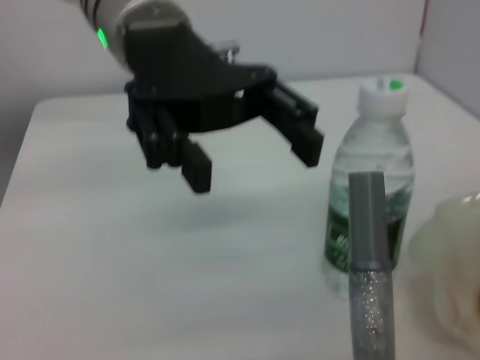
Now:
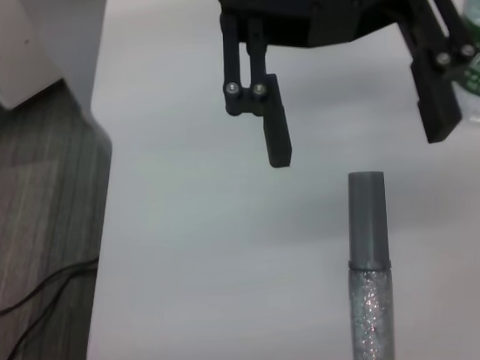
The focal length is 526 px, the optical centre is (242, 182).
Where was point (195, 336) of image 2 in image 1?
out of view
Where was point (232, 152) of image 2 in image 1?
[122, 323]
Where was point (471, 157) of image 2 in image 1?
[343, 330]
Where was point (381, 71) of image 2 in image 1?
[264, 251]
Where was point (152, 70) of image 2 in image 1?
[48, 241]
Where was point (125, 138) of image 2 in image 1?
[10, 307]
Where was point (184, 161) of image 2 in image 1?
[71, 332]
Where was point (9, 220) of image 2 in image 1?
out of view
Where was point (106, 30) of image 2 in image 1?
[6, 202]
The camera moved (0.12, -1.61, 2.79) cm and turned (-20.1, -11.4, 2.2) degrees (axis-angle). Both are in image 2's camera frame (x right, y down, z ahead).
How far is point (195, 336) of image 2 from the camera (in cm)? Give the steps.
Match in image 1: out of view, so can't triangulate
Depth by eye ≈ 31.5 cm
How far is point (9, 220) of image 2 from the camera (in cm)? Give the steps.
Match in image 1: out of view, so can't triangulate
Depth by eye ≈ 140.8 cm
